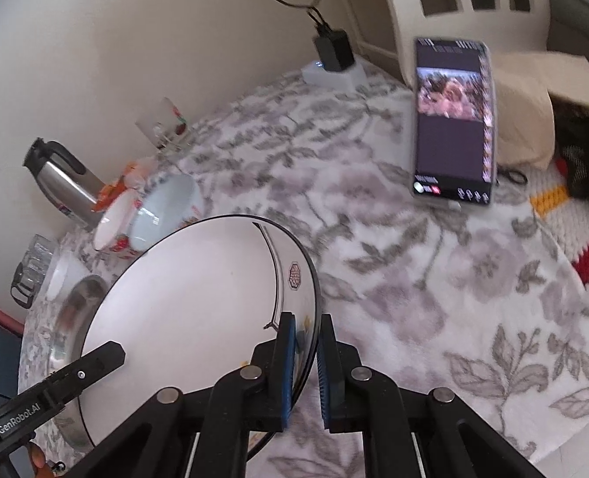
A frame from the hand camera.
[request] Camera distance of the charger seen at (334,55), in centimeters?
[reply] 33.1 cm
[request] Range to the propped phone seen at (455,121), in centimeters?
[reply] 18.2 cm
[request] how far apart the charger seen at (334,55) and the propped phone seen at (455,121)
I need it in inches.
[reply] 9.5 in
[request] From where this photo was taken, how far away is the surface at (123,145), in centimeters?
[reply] 56.4 cm
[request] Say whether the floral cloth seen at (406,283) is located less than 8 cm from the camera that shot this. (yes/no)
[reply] no
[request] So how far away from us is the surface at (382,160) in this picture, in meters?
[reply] 0.265 m
